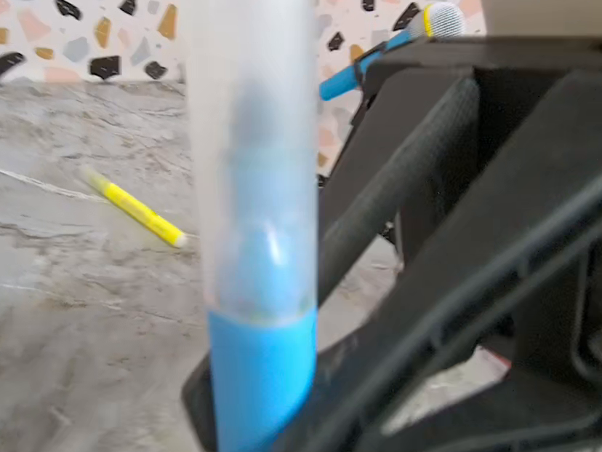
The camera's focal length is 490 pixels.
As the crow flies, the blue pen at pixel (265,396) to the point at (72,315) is 35.7 centimetres.
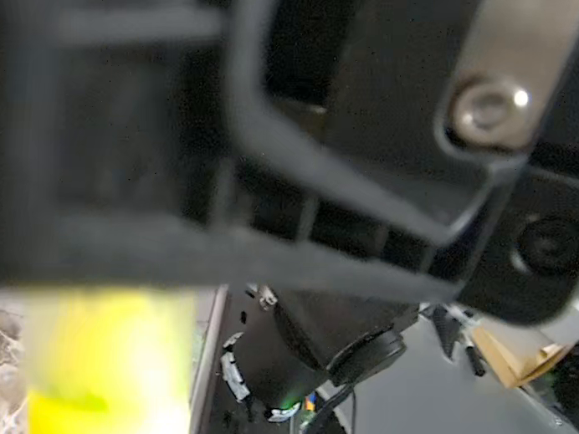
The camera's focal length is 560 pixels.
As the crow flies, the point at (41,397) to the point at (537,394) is 87.1 centimetres.
